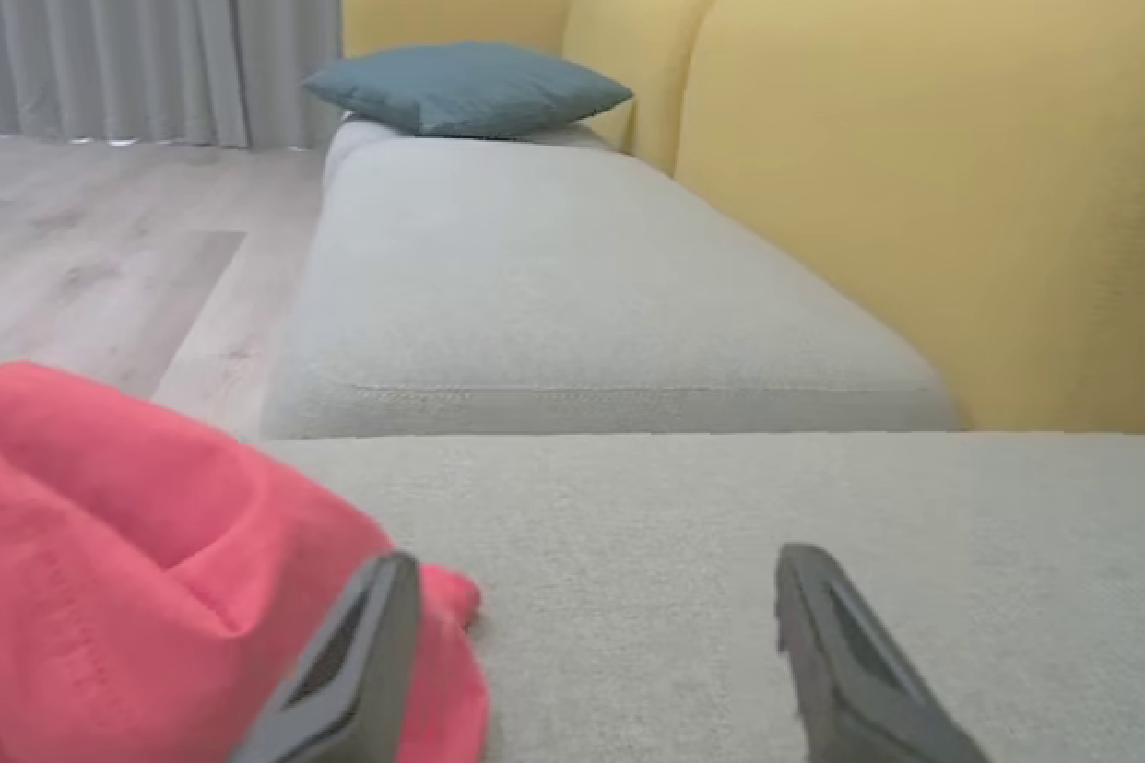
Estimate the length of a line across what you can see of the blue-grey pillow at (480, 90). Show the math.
Actual size: about 65.8 cm
Endpoints: (305, 83), (631, 97)
Apparent size = sqrt((631 - 305)^2 + (97 - 83)^2) = 326 px
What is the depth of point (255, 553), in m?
0.184
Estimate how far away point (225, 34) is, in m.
3.267
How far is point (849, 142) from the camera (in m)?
1.016
